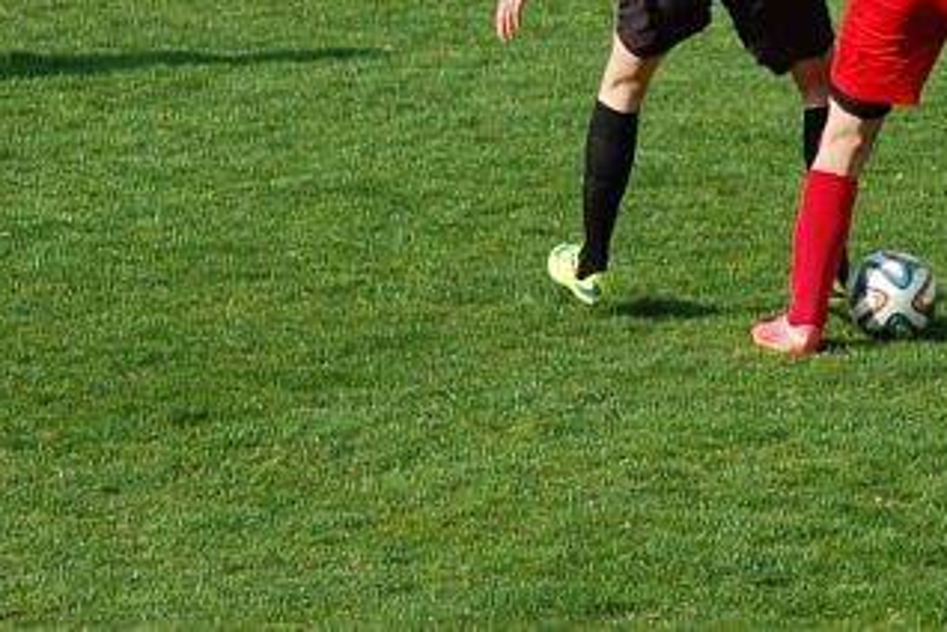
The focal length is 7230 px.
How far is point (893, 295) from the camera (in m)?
19.594
